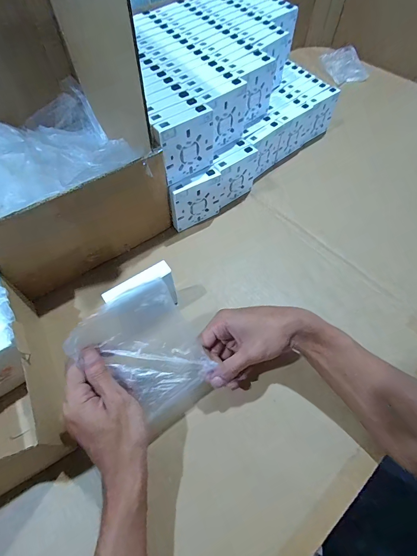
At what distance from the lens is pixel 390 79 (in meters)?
0.746

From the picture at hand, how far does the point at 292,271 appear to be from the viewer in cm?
46.3

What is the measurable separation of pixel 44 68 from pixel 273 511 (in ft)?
2.364

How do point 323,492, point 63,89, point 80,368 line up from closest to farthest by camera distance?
point 80,368 → point 323,492 → point 63,89

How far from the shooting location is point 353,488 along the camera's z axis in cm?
31.3

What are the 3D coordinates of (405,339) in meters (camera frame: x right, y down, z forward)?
(0.276, 0.087, 0.405)

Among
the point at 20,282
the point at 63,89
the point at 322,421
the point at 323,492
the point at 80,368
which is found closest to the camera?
the point at 80,368

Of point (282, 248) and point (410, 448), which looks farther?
point (282, 248)

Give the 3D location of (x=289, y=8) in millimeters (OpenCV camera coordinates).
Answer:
(159, -530, 570)

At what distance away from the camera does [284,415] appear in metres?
0.355

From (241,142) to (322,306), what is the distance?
0.306 m

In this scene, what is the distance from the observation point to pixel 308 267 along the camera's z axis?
0.466 meters

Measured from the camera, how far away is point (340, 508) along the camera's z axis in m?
0.305

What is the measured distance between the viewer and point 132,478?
263 mm

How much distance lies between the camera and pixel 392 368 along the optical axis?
319 millimetres

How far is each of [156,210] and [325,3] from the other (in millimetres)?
846

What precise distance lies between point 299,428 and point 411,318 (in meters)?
0.233

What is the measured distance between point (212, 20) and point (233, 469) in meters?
0.722

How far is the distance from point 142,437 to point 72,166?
37.6cm

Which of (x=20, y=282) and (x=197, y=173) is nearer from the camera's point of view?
(x=20, y=282)

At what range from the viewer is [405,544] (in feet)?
1.182

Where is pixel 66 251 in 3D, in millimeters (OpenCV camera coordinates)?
(-203, -38, 412)

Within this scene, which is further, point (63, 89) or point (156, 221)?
point (63, 89)
